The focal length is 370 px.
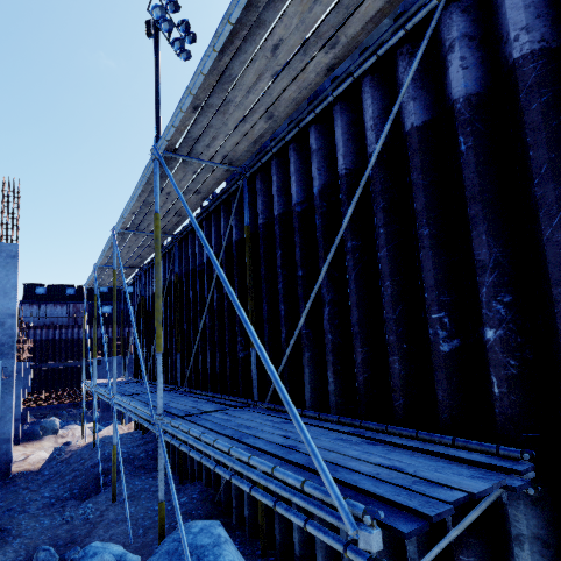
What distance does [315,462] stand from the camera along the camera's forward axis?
2.03m

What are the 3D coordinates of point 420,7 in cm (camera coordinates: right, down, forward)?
(138, -269, 385)

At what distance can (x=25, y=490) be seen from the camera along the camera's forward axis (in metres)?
10.2

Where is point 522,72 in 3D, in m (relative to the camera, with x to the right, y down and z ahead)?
(1.79, -1.53, 2.88)

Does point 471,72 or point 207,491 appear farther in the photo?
point 207,491

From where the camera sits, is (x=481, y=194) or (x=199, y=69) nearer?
(x=481, y=194)

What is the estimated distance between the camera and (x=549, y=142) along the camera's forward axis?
2712mm

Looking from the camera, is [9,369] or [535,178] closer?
[535,178]

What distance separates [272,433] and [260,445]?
0.47 metres

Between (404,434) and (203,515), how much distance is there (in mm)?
5161

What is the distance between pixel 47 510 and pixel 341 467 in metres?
9.73

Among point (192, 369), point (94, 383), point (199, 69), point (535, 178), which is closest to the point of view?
point (535, 178)

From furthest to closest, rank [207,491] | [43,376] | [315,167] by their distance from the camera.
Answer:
[43,376] → [207,491] → [315,167]

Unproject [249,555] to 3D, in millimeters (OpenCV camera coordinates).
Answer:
(-477, 4196, 5466)

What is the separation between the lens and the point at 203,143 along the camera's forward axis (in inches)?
223

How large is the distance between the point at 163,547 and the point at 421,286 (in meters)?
4.29

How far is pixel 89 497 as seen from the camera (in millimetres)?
9124

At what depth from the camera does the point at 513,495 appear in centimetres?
272

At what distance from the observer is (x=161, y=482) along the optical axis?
4.82 metres

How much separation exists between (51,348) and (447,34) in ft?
125

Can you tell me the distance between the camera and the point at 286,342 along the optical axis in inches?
212

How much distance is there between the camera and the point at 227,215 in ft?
24.5

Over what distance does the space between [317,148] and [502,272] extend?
2.92m
